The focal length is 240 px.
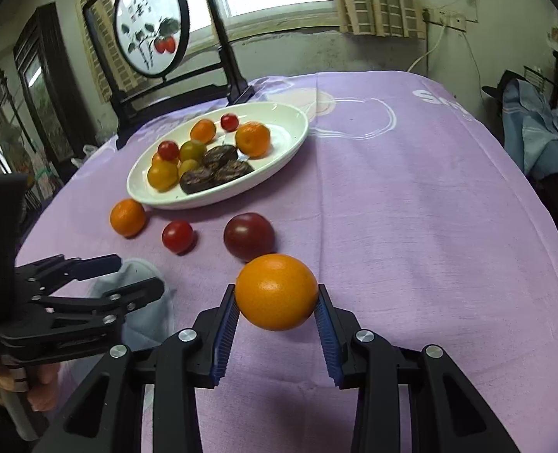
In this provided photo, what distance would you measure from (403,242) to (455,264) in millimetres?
46

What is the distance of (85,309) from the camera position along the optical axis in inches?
3.83

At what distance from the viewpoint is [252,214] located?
18.3cm

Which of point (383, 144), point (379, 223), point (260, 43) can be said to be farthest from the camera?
point (260, 43)

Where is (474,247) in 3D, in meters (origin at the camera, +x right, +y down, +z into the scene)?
(0.158, 0.016, 0.144)

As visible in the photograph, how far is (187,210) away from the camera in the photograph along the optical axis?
254mm

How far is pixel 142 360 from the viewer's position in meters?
0.06

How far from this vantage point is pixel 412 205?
0.19 metres

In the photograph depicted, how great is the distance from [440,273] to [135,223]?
296 millimetres

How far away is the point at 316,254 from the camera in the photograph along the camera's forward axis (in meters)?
0.18

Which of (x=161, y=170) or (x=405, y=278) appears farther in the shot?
(x=161, y=170)

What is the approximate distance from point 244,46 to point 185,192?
0.99m

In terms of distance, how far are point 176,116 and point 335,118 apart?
1.320 feet

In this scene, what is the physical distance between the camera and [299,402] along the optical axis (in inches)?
4.42

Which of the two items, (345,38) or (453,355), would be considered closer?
(453,355)

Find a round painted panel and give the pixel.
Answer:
[152,40]

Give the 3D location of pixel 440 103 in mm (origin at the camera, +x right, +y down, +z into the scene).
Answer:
(282, -217, 306)

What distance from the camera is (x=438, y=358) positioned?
57 millimetres
